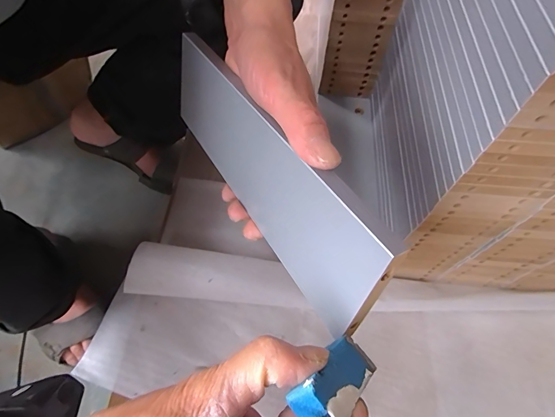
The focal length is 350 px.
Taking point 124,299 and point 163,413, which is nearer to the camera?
point 163,413

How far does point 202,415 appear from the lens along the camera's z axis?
147 mm

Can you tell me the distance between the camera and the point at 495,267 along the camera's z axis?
15.58 inches

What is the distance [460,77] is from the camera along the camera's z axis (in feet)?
0.898

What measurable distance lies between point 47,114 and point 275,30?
68.0 cm

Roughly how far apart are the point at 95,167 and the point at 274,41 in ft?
1.854

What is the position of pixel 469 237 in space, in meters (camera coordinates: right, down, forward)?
(0.188, 0.029, 0.347)

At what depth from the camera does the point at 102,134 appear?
2.067 feet

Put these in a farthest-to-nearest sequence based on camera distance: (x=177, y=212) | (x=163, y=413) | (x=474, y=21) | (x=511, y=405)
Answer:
(x=177, y=212) → (x=511, y=405) → (x=474, y=21) → (x=163, y=413)

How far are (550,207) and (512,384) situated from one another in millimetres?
232

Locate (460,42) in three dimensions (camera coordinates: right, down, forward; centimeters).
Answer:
(14.4, -13.1, 27.9)

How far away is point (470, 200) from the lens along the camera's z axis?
0.941 feet

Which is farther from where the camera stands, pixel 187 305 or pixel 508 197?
pixel 187 305

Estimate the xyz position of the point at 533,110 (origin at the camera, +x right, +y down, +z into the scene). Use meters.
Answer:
(0.149, -0.057, 0.206)

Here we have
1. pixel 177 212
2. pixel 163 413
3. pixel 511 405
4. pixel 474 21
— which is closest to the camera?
pixel 163 413

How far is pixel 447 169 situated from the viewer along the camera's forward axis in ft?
0.926

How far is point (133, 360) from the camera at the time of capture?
0.399 metres

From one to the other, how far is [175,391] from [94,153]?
615 millimetres

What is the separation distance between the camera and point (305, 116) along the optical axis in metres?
0.199

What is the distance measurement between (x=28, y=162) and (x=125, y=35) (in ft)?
1.463

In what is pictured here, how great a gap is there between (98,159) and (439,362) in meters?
0.648

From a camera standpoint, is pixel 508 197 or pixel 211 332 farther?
pixel 211 332

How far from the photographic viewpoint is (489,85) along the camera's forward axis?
237mm
